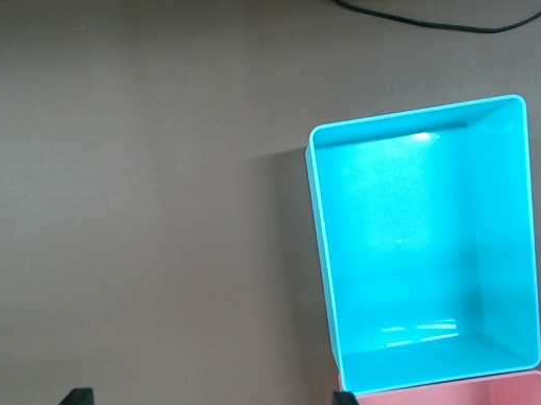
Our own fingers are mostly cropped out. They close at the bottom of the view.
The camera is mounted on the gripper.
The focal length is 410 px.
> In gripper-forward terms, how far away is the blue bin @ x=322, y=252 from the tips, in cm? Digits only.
34.0
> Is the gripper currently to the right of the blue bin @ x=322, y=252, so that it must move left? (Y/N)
N.
